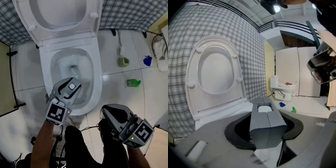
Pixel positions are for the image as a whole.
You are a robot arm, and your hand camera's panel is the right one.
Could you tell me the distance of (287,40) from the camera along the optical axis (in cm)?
172.6

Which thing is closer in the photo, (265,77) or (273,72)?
(265,77)

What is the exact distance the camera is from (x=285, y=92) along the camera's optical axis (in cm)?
104.4

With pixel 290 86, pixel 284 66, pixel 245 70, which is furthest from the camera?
pixel 284 66

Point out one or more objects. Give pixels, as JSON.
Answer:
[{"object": "blocky grey toilet brush handle", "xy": [266, 127]}]

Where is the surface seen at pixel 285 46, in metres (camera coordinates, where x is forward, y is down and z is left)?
(2.057, -2.216, -1.810)

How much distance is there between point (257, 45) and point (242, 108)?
3.794 feet

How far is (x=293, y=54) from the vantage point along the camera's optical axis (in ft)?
3.910

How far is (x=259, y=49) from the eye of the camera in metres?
0.975

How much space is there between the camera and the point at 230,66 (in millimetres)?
376

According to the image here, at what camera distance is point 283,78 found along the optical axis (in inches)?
59.67

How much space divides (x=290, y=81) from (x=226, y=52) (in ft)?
5.833

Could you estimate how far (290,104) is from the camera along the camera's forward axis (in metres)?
0.853

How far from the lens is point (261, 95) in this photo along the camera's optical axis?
110.2cm

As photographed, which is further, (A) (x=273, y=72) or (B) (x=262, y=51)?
(A) (x=273, y=72)

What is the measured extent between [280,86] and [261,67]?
65.2 centimetres

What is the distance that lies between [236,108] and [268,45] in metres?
1.721

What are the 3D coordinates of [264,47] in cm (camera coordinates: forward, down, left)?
(109.6, -93.3, -28.0)
